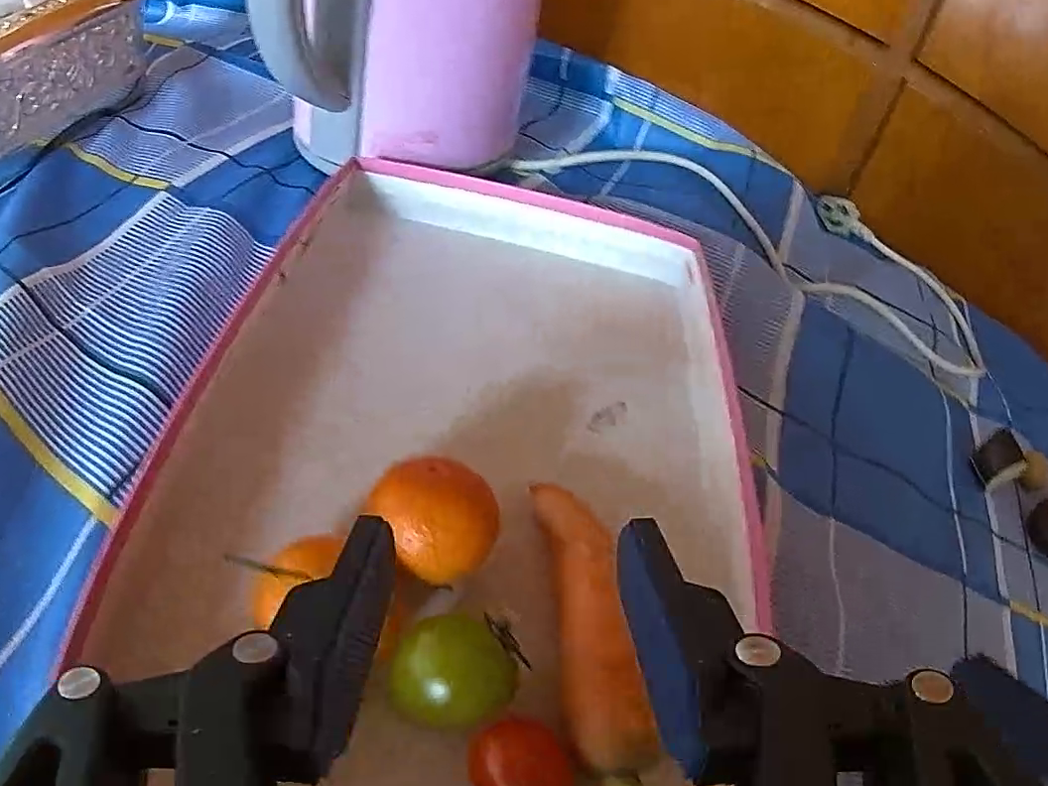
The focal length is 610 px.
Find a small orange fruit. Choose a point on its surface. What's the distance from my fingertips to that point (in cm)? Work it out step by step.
Where the fingertips would meet: at (501, 527), depth ≈ 13.1 cm
Small orange fruit: at (439, 505), depth ≈ 16.1 cm
Ahead = object depth − fingertip depth = 16.1 − 13.1 = 3.0 cm
Right of the fingertips ≈ -1.7 cm
Down from the fingertips ≈ 0.2 cm
Straight-line distance = √(ahead² + right² + down²) = √(3.0² + (-1.7)² + 0.2²) = 3.5 cm
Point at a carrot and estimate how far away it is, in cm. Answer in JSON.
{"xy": [609, 720], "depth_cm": 13.1}
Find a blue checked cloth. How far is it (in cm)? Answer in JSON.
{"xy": [25, 339], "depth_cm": 19.9}
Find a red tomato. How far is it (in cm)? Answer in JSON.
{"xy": [521, 770], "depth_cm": 12.4}
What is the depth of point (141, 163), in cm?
31.3
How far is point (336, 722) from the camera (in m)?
0.07
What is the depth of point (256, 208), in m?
0.29
